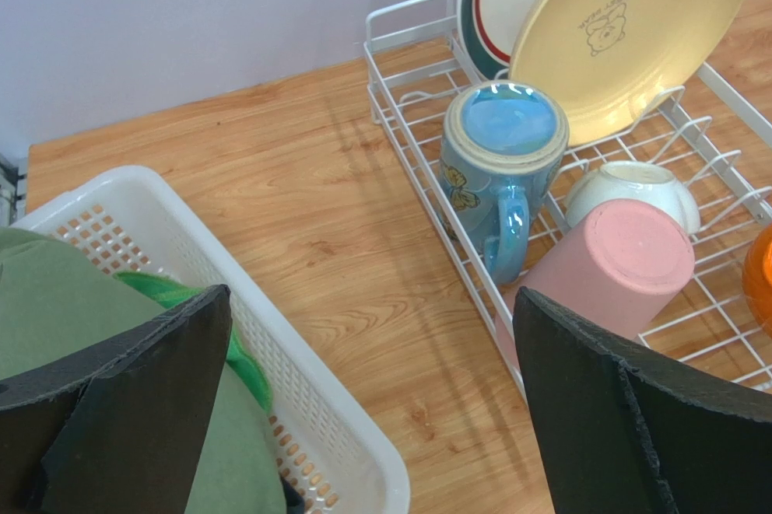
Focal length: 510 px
After a 90-degree clockwise rotation of the image, is the blue patterned mug positioned above or below the small white cup located at [644, 182]?
above

From the camera's view, which way should the small white cup located at [644, 182] not be slid if it is meant to get closer to the blue patterned mug sideways: left or right?
right

Which has less clearance from the photo's top edge, the pink cup located at [617, 267] or the small white cup located at [644, 182]?
the small white cup

Would an arrow drawn from the gripper pointing toward the pink cup located at [617, 267] aim to the right or left?
right

If you stood in front of the camera looking at it, would the white basket located at [136, 231] be on your right?
yes

